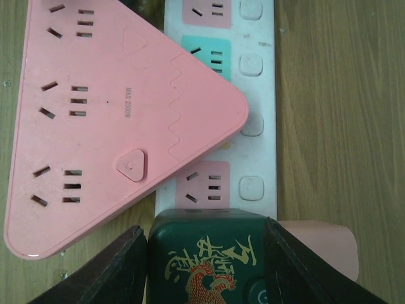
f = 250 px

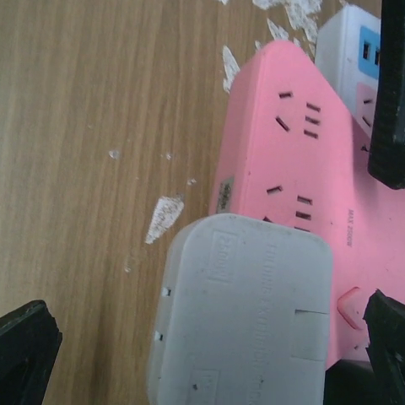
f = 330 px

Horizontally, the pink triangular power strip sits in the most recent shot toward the right.
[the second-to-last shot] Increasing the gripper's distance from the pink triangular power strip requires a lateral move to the right.
